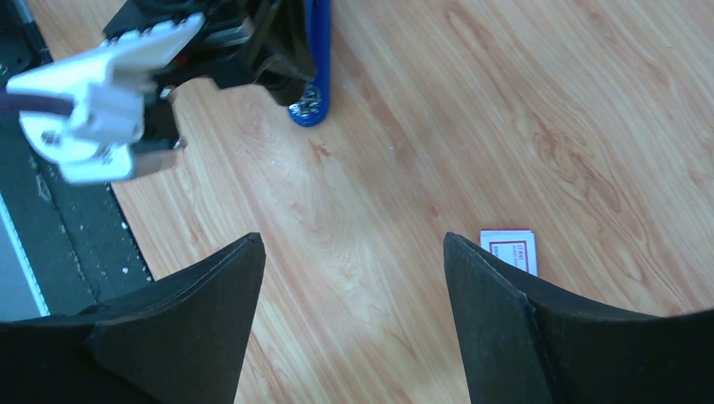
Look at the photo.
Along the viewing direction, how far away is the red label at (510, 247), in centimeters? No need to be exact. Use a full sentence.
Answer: The red label at (510, 247) has a depth from the camera of 27 centimeters.
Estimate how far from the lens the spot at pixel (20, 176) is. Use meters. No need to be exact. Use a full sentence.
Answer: The depth of the spot at pixel (20, 176) is 0.38 meters.
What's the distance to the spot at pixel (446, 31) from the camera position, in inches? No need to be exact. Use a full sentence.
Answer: The spot at pixel (446, 31) has a depth from the camera of 12 inches.
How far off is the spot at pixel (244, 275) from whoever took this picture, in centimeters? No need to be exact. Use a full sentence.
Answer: The spot at pixel (244, 275) has a depth from the camera of 12 centimeters.
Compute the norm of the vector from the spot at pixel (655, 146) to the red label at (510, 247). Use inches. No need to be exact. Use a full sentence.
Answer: The actual distance between the spot at pixel (655, 146) and the red label at (510, 247) is close to 5 inches.
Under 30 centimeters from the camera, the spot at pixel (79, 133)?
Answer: Yes.
